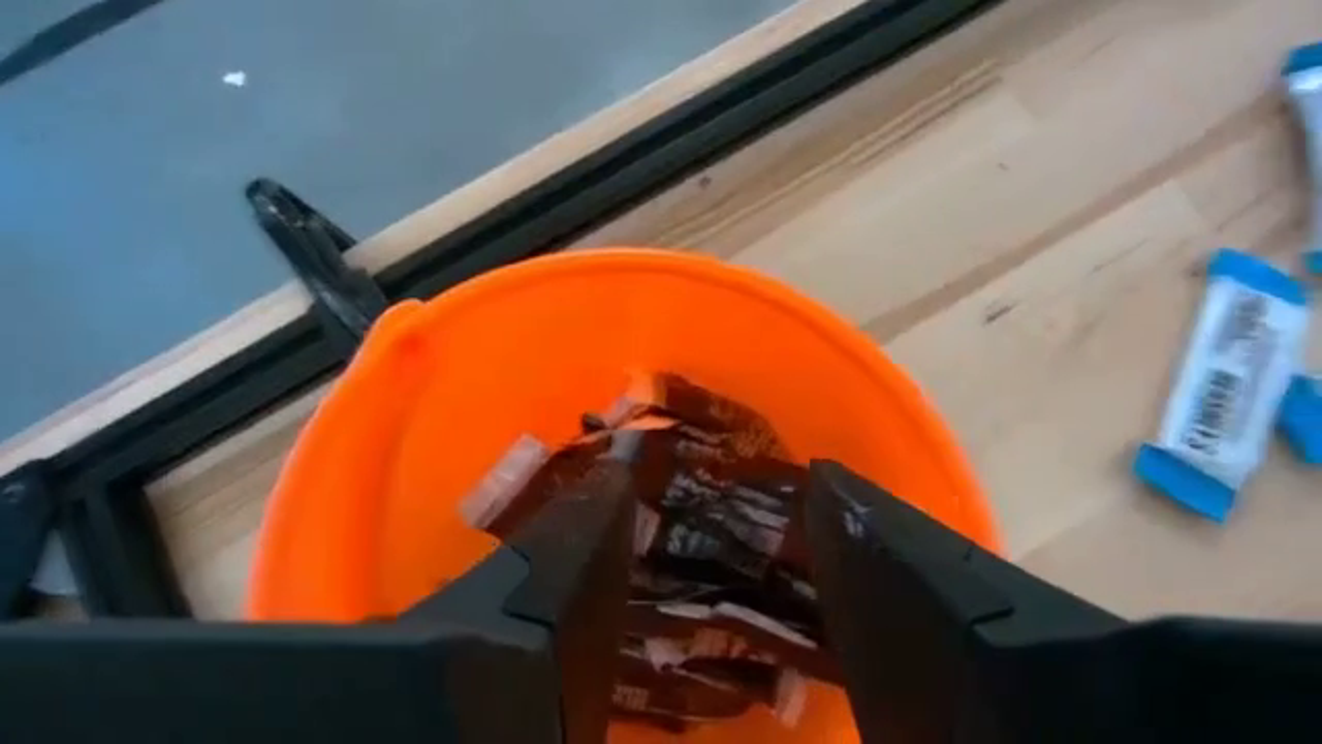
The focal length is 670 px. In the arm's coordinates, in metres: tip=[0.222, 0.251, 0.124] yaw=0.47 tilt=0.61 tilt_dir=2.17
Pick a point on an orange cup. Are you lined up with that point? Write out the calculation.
Orange cup: pixel (372, 476)
Spot straight below the gripper: (728, 512)
Offset right in the image ≈ -0.083 m
Offset up in the image ≈ 0.007 m
Image right, in the arm's axes = (cos(yaw), sin(yaw)) = (cos(0.47), sin(0.47)) = (0.892, 0.453)
Image up, in the arm's axes = (-sin(yaw), cos(yaw)) = (-0.453, 0.892)
Move = offset right * image right + offset up * image up = -0.083 * (0.892, 0.453) + 0.007 * (-0.453, 0.892) = (-0.077, -0.031) m
Goal = tip + move = (0.222, 0.251) + (-0.077, -0.031) = (0.145, 0.220) m
Distance to move = sqrt((-0.077)^2 + (-0.031)^2) = 0.083 m
Lined up (within 0.02 m)? 0.083 >= 0.02, so no
